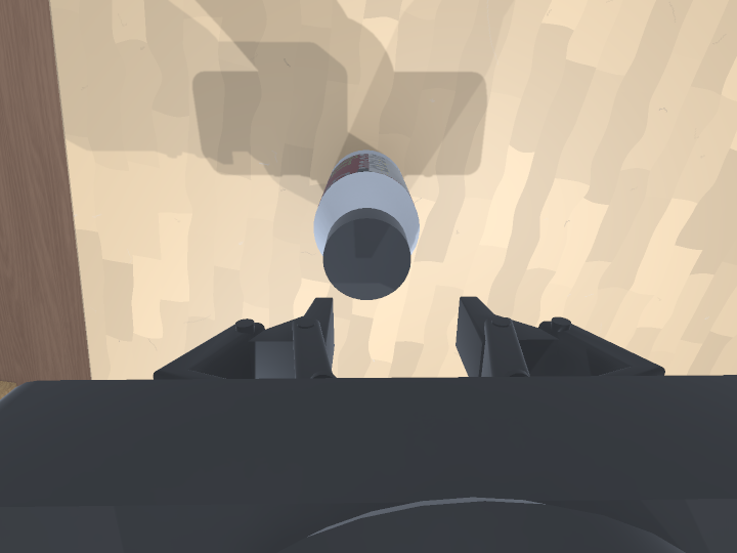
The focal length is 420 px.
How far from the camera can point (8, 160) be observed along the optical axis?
3.788 feet

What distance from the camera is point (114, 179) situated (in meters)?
0.241

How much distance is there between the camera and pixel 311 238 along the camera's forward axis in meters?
0.256

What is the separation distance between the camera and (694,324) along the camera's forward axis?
28.3cm

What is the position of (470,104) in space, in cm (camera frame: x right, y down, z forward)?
(5.4, -9.2, 22.6)

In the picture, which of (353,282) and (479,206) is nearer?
(353,282)

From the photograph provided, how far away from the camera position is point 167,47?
8.42 inches

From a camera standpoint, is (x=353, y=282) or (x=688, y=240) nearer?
(x=353, y=282)

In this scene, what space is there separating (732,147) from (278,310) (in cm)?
28.1

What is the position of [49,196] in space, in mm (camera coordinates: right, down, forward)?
(-902, -227, 1196)

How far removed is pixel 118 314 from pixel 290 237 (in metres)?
0.128

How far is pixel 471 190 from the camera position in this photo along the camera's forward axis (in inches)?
9.64

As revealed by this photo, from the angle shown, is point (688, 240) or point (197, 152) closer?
point (197, 152)

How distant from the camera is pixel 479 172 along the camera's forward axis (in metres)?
0.241

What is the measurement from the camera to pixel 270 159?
237 mm

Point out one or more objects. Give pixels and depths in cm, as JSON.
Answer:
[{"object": "bottle", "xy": [366, 226], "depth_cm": 13.9}]

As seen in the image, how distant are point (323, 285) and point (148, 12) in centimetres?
16.8

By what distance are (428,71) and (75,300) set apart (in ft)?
4.848
